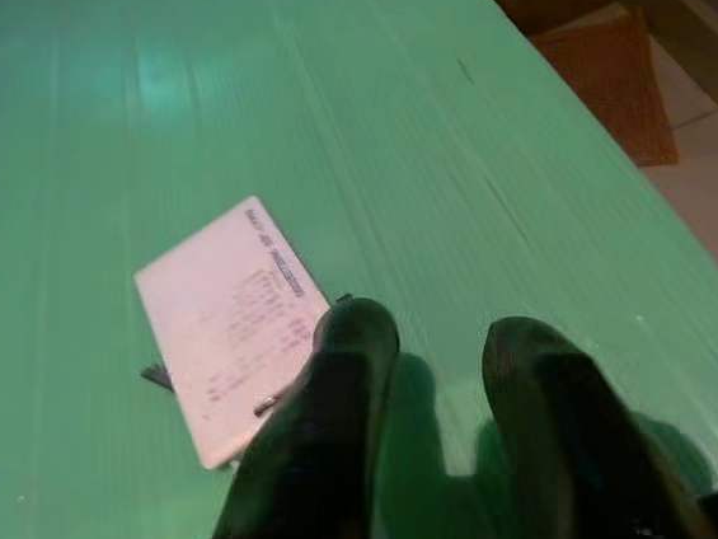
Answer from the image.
true width of the white card-like tag - 5 centimetres
the white card-like tag camera range - 16 centimetres
